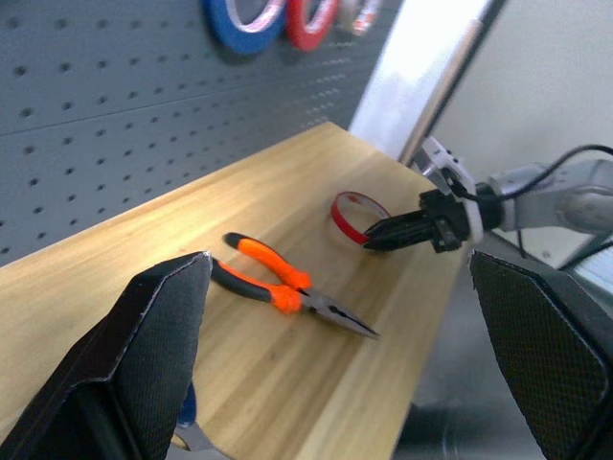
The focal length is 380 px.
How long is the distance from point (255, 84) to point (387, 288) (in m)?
0.255

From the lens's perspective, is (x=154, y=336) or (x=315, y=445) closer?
(x=154, y=336)

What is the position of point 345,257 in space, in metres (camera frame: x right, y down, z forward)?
(0.045, 0.024, 0.408)

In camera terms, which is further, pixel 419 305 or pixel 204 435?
pixel 419 305

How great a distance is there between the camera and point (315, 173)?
0.511 meters

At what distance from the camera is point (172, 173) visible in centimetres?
36.8

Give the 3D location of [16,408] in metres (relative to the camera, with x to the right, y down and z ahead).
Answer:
(-0.161, 0.097, 0.211)

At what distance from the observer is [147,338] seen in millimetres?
68

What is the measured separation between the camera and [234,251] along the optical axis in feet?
1.161

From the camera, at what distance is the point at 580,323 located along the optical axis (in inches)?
2.51

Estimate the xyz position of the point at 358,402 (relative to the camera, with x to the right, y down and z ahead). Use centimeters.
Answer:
(4.3, 12.9, 28.9)

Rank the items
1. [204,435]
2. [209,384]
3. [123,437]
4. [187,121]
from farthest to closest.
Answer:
1. [187,121]
2. [209,384]
3. [204,435]
4. [123,437]

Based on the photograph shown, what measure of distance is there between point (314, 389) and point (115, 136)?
242 millimetres

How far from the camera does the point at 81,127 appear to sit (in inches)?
9.93

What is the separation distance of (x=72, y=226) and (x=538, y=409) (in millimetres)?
323

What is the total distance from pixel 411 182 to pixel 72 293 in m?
0.494

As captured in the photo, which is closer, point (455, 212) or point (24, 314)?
point (24, 314)

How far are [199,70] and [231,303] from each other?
7.74 inches

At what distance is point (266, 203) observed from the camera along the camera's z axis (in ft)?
1.404

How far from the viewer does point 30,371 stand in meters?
0.227

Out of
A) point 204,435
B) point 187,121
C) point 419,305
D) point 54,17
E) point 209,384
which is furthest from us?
point 419,305

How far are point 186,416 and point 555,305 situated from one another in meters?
0.224

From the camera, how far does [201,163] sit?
397 millimetres
